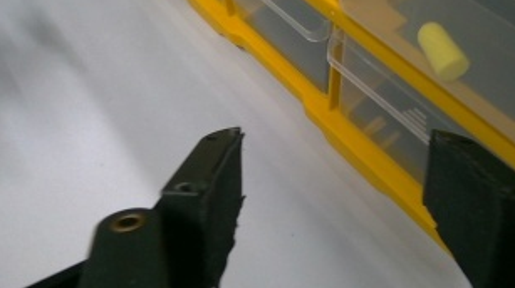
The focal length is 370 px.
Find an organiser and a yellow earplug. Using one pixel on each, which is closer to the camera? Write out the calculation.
Organiser: at (512, 9), depth ≈ 10.4 cm
Yellow earplug: at (448, 59), depth ≈ 12.9 cm
Compare the depths: 10.4 < 12.9
Closer: organiser
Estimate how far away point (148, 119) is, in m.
0.282
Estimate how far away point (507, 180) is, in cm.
7.5
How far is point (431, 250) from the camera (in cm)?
22.6
